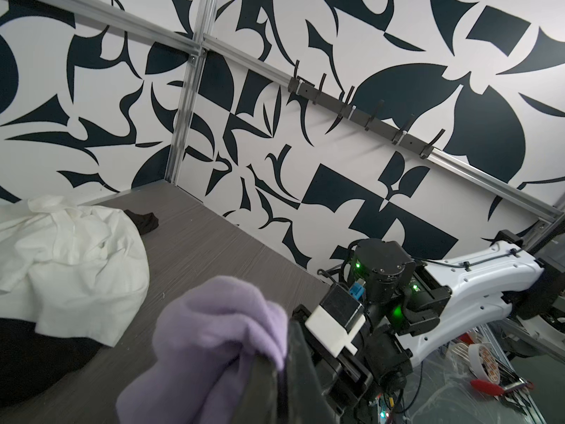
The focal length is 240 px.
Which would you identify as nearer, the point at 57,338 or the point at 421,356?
the point at 57,338

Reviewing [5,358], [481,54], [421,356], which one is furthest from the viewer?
[481,54]

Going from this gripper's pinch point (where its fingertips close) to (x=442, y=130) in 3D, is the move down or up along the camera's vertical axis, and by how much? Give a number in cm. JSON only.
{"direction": "up", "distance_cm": 22.1}

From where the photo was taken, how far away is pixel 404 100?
59.7 centimetres

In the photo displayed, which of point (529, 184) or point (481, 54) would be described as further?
point (529, 184)

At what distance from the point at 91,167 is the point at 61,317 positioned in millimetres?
394

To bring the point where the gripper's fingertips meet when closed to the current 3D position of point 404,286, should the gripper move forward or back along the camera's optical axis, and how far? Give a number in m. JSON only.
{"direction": "forward", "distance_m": 0.201}

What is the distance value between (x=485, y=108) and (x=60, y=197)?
88.4 cm

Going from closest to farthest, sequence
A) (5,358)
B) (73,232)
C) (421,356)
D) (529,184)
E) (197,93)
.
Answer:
(5,358) < (73,232) < (421,356) < (529,184) < (197,93)

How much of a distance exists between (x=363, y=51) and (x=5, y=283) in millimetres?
780

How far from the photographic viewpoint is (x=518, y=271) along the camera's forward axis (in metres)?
0.373

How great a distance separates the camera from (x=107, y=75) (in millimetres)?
525

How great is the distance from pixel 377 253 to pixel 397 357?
234 mm

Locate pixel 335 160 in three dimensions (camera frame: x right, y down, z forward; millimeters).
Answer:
(156, -141, 694)

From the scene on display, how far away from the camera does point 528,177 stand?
1.886 feet

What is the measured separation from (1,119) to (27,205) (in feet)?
0.619

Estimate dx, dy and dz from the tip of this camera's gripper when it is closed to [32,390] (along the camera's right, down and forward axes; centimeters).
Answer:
(-31.5, 16.4, 20.8)

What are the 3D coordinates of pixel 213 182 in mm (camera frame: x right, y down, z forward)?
(-247, -101, 846)

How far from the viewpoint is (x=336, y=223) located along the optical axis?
29.69 inches

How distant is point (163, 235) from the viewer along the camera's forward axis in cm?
62.2

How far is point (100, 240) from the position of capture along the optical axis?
1.331 feet

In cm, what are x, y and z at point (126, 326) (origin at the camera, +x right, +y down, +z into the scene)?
(-26.3, 17.9, 40.2)

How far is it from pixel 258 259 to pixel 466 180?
586mm

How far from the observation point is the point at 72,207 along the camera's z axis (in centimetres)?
40.2

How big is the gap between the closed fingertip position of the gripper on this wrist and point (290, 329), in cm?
1.5

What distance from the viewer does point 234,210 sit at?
0.856 metres

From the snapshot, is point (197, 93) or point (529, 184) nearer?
point (529, 184)
